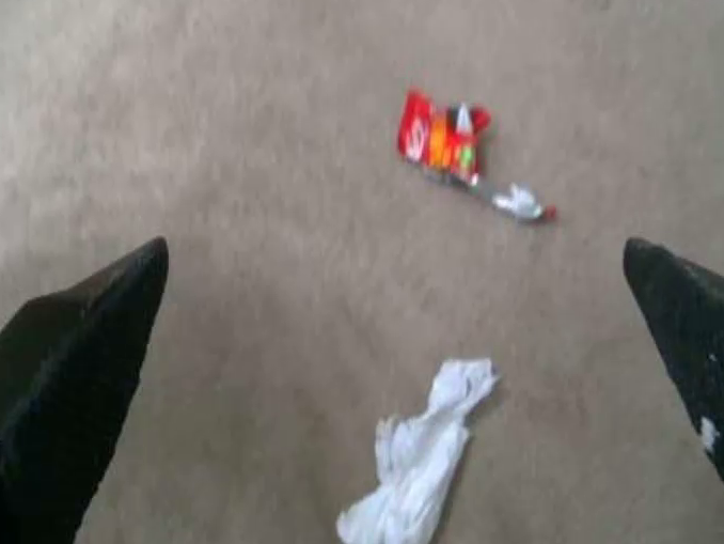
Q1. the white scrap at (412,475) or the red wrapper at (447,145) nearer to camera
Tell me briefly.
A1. The white scrap is nearer the lens.

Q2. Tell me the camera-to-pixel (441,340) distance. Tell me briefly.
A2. Somewhere near 11.4 inches.

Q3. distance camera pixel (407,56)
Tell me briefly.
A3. Around 15.1 inches.

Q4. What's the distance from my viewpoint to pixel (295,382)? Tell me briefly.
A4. Roughly 11.8 inches.

